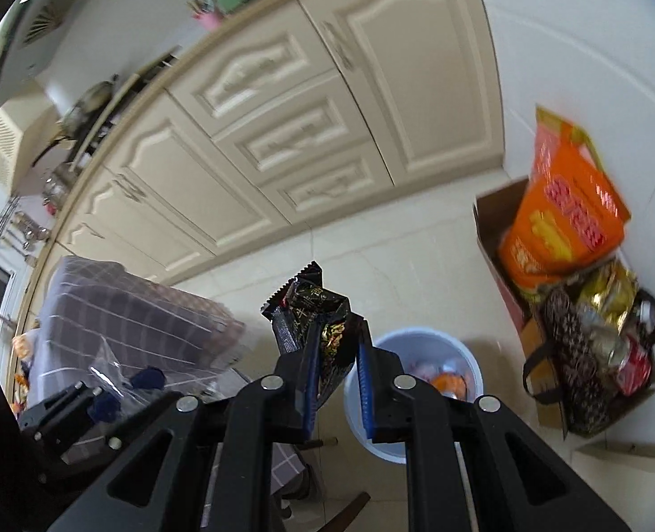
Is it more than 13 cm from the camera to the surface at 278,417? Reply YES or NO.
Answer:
NO
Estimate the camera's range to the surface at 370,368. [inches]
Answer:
3.6 in
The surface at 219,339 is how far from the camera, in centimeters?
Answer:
40.5 cm
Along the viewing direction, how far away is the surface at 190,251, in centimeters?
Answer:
114.4 cm
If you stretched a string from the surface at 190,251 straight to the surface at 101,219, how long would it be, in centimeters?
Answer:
46.3 cm
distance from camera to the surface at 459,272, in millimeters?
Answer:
740 mm
